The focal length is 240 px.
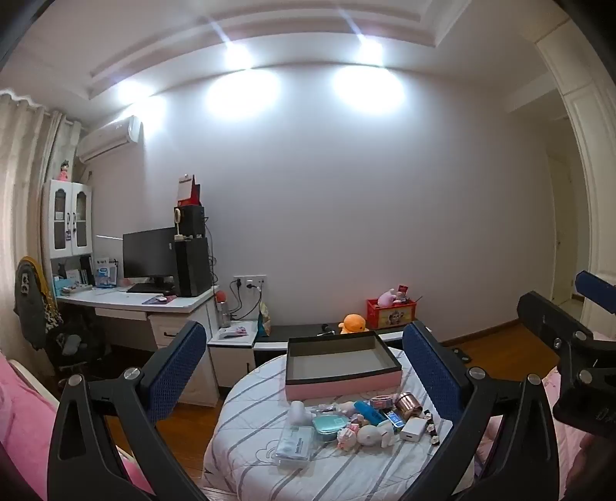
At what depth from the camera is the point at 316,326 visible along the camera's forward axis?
5.431ft

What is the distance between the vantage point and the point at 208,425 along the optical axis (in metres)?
1.08

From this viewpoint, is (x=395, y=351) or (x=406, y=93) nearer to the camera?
(x=395, y=351)

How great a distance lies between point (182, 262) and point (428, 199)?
1.84 metres

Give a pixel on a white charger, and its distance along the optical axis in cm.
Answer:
[412,428], 31.2 cm

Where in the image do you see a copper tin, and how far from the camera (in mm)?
(408, 403), 373 mm

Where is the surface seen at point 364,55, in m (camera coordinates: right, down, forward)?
(0.527, -1.663, 1.426)

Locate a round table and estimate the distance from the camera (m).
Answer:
(251, 454), 0.301 m

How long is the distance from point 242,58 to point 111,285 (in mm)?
2251

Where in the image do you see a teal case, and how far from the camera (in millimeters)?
(329, 426), 348 millimeters

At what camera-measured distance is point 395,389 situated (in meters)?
0.47

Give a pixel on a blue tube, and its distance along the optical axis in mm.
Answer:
(368,410), 371 mm

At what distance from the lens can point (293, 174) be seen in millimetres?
1640

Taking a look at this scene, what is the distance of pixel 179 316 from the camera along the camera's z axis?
3.814 ft

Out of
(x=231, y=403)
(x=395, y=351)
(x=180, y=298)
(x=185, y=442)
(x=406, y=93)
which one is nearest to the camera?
(x=231, y=403)

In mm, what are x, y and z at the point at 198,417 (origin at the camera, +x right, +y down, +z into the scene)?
(-650, 1031, 1129)

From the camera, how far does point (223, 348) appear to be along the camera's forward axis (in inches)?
52.47

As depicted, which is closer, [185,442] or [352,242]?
[185,442]

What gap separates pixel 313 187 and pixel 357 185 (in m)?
0.32

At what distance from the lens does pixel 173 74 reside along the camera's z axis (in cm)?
137.4

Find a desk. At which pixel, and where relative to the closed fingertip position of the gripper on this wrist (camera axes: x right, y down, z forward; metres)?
(154, 309), offset (-0.848, 0.285, 1.025)

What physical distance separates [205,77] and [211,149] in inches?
30.90

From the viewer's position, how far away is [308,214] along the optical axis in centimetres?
166.2
